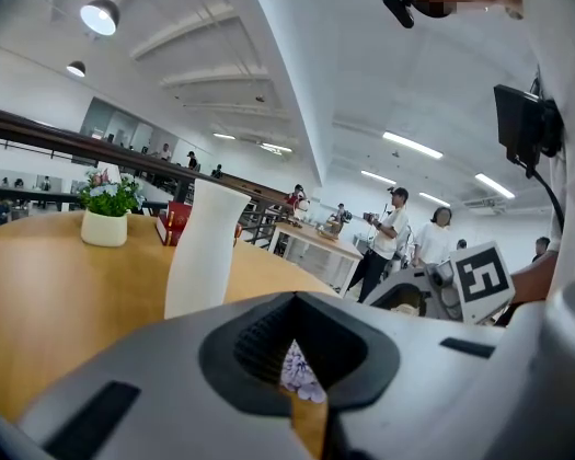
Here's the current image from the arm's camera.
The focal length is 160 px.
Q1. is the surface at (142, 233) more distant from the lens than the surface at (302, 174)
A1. No

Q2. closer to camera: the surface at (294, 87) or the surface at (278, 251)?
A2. The surface at (294, 87)

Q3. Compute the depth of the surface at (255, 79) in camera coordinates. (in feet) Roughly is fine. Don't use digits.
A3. Nine feet

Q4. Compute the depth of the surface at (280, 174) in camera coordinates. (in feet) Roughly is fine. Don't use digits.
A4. Eighteen feet

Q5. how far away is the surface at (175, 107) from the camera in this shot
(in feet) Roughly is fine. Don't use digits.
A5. Thirteen feet

